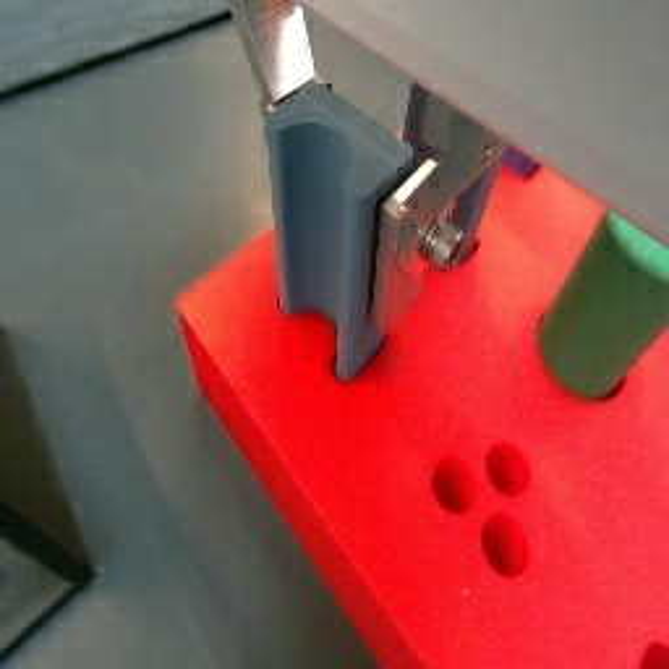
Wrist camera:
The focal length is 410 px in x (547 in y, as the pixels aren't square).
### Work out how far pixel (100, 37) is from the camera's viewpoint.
0.324 m.

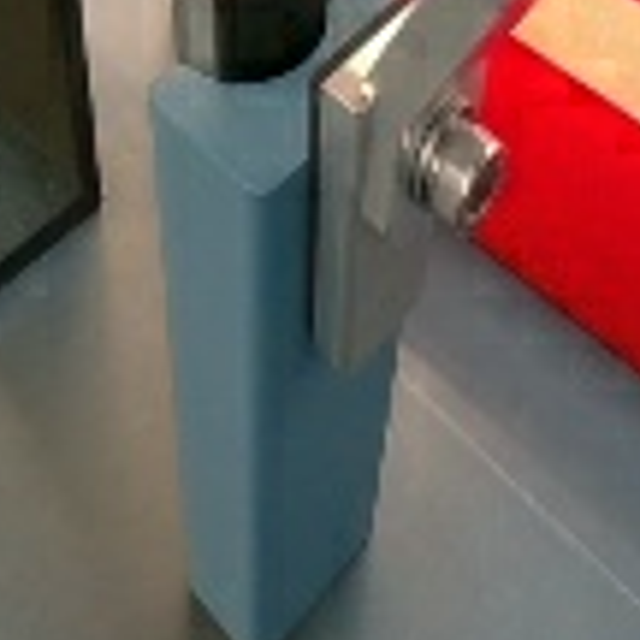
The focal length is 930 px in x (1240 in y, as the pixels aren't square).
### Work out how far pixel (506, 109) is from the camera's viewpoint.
0.235 m.

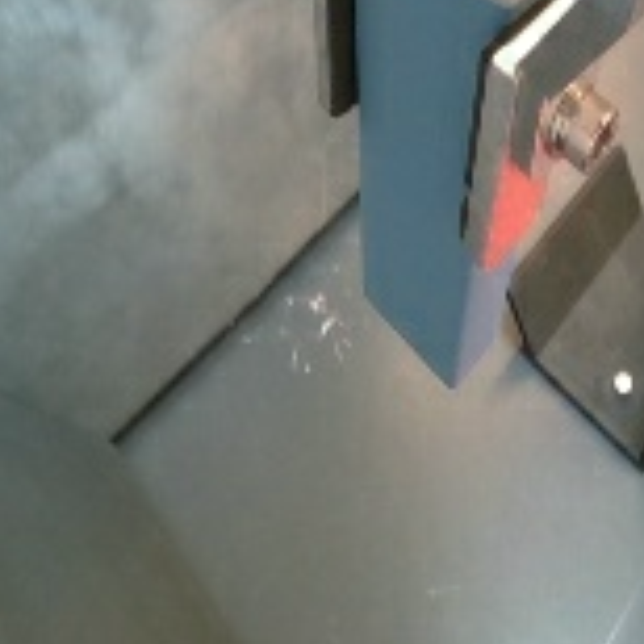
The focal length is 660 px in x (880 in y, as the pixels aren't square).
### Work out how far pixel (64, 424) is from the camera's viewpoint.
0.377 m.

